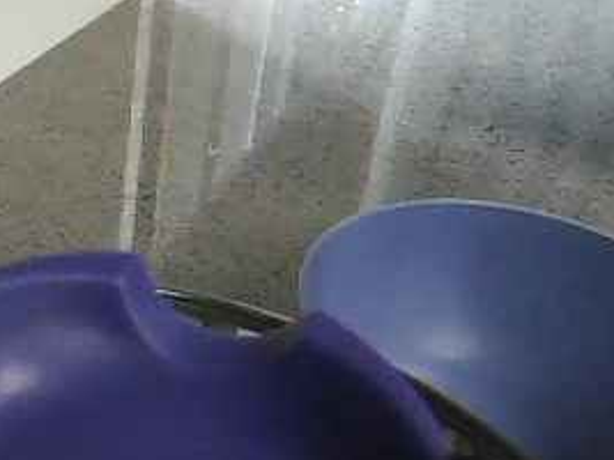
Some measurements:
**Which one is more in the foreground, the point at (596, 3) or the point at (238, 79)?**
The point at (238, 79)

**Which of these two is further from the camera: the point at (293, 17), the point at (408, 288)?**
The point at (293, 17)

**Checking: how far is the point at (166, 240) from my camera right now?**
About 0.505 metres

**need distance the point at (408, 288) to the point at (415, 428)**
About 0.315 metres

